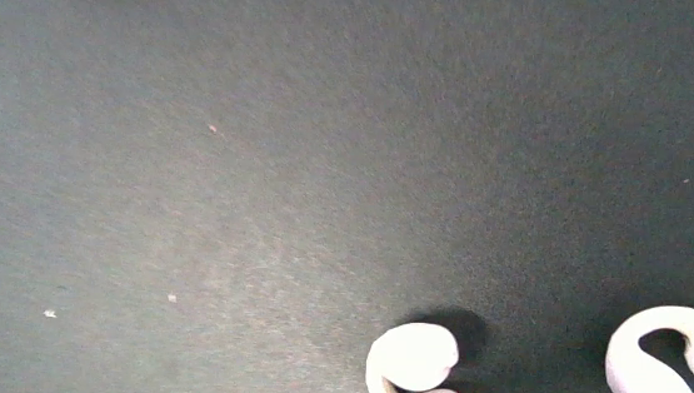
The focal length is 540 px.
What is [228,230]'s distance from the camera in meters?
0.14

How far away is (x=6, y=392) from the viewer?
16.9cm

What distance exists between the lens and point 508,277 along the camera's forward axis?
124 millimetres

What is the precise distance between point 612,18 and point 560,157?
0.03 meters

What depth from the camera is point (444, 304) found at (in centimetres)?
12.8

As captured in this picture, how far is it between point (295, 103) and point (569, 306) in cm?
8.2

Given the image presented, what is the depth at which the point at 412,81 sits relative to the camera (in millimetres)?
129

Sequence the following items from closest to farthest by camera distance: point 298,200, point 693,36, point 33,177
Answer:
1. point 693,36
2. point 298,200
3. point 33,177

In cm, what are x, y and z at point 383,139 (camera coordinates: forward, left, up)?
(13.2, -0.9, 1.4)

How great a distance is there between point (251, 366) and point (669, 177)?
0.11m

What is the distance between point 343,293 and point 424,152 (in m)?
0.04

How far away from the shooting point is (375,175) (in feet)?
0.43

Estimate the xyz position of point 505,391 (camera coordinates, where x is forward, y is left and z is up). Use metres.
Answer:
(0.125, -0.037, -0.045)

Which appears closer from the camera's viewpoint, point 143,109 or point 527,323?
point 527,323

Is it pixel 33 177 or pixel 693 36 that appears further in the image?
pixel 33 177

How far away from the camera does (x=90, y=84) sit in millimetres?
156

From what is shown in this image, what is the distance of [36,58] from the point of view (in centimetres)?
16.2

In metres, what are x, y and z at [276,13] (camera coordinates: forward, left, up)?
(0.139, 0.018, 0.047)

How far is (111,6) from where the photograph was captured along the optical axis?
6.04 inches

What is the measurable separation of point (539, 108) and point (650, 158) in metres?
0.03

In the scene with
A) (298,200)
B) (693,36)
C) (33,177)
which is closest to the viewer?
(693,36)

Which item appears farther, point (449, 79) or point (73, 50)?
point (73, 50)

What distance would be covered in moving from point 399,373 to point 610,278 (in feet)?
0.17
